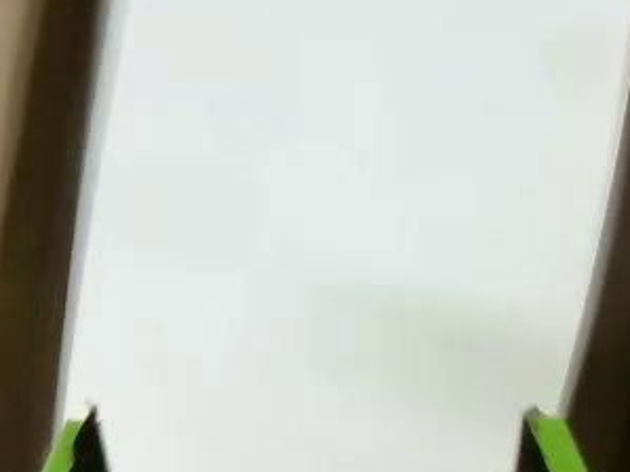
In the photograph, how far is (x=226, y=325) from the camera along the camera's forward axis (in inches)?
11.95

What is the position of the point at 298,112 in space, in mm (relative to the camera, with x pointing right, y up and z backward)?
(-6, 46, -284)

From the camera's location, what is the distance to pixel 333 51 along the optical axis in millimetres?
277

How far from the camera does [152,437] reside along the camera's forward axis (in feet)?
1.053

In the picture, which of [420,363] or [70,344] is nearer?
[420,363]

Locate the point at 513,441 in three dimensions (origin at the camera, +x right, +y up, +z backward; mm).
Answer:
(72, -75, -265)

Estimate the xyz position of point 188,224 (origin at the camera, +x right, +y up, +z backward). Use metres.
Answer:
(-0.051, 0.005, -0.305)

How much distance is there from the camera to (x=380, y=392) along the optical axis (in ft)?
0.926

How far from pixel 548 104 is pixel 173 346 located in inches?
7.01

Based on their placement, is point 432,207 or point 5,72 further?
point 5,72

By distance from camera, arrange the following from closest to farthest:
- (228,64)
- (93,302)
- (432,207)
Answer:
(432,207), (228,64), (93,302)

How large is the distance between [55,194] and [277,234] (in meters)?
0.109

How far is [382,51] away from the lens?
27.1 centimetres

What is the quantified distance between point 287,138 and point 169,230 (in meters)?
0.064

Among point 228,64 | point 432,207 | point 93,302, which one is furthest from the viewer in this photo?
point 93,302

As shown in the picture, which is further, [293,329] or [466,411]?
[293,329]

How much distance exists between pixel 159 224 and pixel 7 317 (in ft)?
0.294

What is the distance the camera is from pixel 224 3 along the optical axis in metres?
0.291

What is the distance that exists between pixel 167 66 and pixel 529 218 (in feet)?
0.513

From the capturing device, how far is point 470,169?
10.36 inches

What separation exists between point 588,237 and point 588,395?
5.6cm

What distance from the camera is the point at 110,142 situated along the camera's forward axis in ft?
1.038

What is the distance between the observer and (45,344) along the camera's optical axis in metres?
0.338
